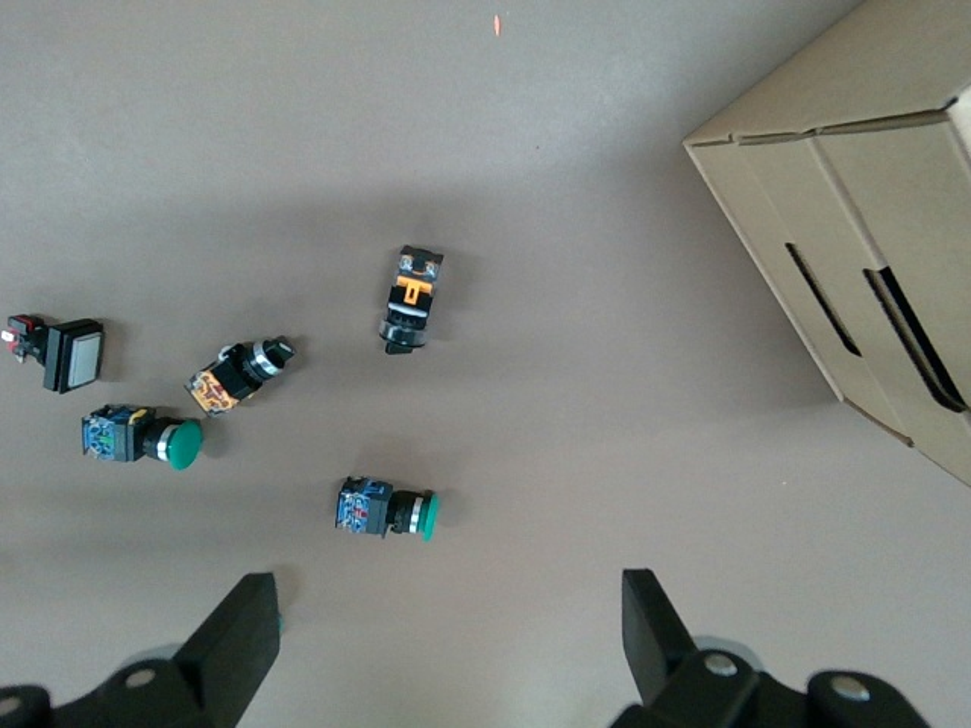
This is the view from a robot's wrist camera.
<question>Could you tell me the side and height adjustment to line the gripper up with the cardboard box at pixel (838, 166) (cm)? Just the number. Positive means right and up.</question>
<answer>[15.6, 13.3]</answer>
<question>How far must the jaws travel forward to reach the level of the cardboard box (cm)? Just the number.</question>
<answer>9.1</answer>
